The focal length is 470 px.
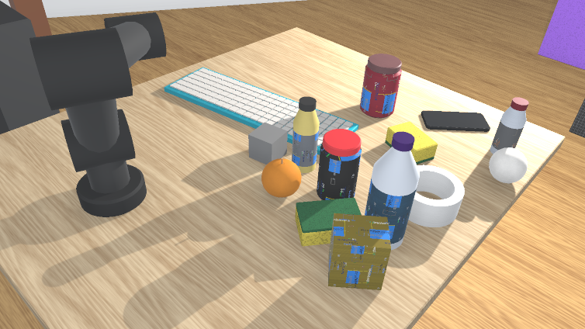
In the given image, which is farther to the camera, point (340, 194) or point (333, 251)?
point (340, 194)

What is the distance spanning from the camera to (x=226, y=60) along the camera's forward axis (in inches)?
48.51

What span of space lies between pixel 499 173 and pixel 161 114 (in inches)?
27.25

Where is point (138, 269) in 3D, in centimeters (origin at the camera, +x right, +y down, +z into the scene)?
(-22.2, 15.2, 68.4)

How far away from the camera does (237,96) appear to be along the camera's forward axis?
1.052 metres

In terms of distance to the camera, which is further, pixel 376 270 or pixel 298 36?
pixel 298 36

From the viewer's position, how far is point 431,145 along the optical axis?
893mm

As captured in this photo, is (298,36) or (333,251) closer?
(333,251)

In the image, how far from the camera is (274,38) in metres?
1.357

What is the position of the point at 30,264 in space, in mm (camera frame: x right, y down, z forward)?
(-375, 143, 687)

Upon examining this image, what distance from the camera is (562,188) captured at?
7.150 feet

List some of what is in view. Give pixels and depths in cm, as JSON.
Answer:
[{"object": "keyboard", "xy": [248, 103], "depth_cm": 103.0}, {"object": "box", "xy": [358, 251], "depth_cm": 61.9}, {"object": "bottle", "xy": [394, 186], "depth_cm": 64.6}]

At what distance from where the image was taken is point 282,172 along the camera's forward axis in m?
0.777

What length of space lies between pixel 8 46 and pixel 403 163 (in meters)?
1.123

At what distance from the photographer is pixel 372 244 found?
616 millimetres

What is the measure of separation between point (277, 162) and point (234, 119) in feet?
0.817

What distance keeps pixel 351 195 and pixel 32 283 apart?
493 mm

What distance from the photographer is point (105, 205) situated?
74.5cm
